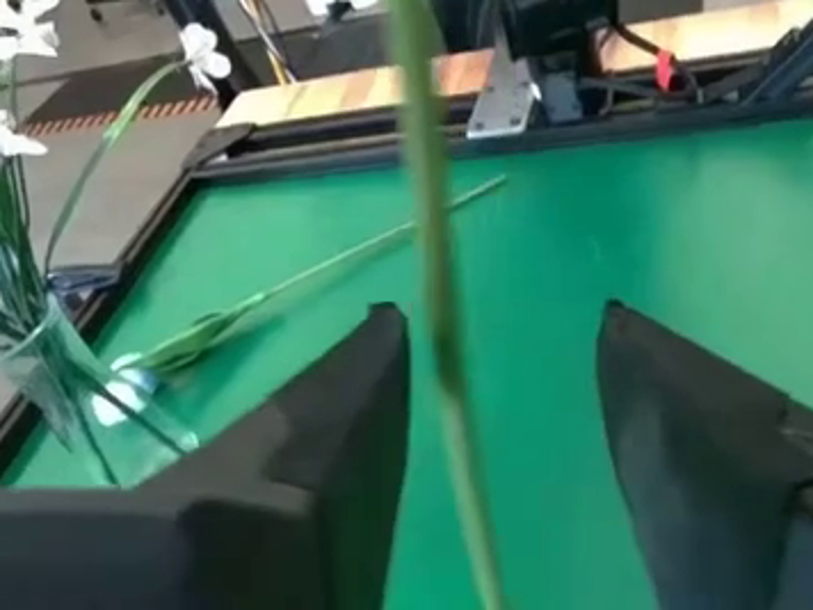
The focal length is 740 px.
From the fingertips, the distance to the pale veined blossom at (7, 145) comes to 27.2 centimetres.
